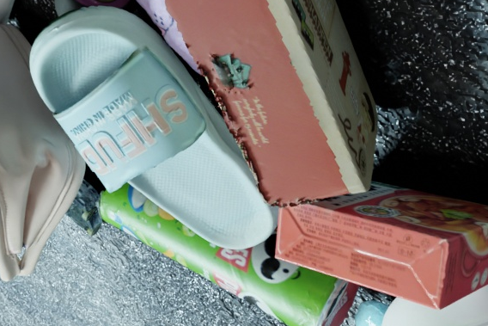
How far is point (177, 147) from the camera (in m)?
0.54
